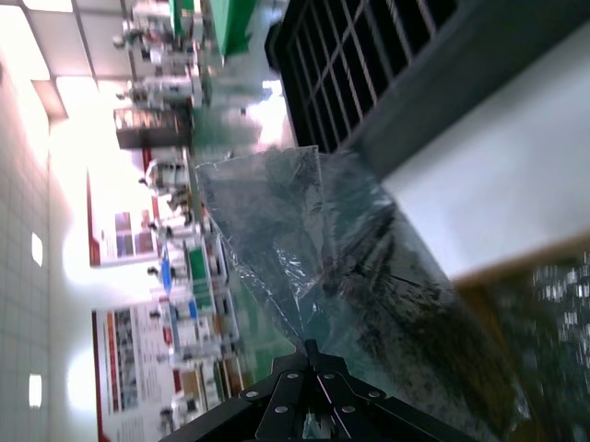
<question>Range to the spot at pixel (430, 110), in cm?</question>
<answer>44.6 centimeters or so.</answer>
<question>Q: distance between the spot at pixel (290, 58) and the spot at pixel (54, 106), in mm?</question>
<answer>approx 8181 millimeters</answer>
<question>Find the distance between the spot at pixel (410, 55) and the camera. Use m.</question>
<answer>The camera is 0.394 meters from the spot at pixel (410, 55).</answer>
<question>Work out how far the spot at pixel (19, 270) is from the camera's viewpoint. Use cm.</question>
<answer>557.2 centimeters from the camera.</answer>
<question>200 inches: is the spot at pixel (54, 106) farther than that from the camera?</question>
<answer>yes</answer>
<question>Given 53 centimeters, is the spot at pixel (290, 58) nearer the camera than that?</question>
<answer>no</answer>
